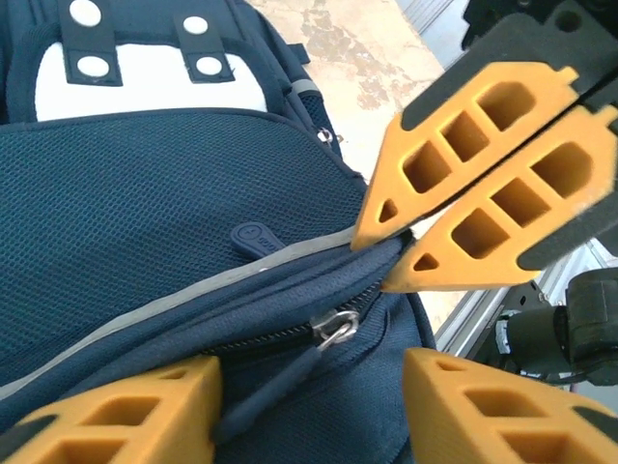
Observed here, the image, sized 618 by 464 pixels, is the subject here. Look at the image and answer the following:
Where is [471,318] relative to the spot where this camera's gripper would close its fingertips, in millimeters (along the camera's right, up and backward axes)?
(172, -56, -300)

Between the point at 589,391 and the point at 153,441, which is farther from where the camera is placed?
the point at 589,391

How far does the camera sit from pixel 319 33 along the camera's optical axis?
44.4cm

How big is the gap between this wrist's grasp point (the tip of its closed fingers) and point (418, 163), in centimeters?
5.9

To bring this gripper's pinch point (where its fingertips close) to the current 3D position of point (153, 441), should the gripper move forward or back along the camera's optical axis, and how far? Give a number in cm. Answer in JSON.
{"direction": "back", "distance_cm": 3.5}

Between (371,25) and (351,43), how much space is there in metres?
0.067

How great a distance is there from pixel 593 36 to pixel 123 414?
0.411 feet

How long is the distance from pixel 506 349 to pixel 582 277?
99 millimetres

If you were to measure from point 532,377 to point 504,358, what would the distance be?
30 millimetres

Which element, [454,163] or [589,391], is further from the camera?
[589,391]

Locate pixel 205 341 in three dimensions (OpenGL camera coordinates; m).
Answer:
(-0.022, -0.024, -0.081)

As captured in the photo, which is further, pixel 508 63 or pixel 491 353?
pixel 491 353

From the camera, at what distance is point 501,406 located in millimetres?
73

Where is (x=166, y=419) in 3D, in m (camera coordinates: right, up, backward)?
(-0.024, -0.032, -0.064)

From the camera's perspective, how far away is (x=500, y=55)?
0.282ft

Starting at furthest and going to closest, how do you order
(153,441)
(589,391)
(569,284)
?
(589,391) > (569,284) > (153,441)

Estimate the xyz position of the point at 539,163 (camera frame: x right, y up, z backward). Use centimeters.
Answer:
(5.7, 1.7, -9.1)

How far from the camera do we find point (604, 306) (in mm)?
300

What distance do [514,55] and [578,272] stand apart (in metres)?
0.577

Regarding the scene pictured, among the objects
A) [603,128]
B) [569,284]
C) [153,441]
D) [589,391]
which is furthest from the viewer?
[589,391]

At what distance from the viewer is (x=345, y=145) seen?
0.397m

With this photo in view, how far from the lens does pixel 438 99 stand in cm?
9.0

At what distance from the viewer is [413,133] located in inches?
3.61

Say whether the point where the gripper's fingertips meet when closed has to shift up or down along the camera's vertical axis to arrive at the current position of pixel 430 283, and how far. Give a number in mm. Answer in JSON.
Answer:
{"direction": "up", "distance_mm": 22}

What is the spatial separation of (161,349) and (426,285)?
6.2cm

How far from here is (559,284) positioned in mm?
496

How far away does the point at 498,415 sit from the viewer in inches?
2.91
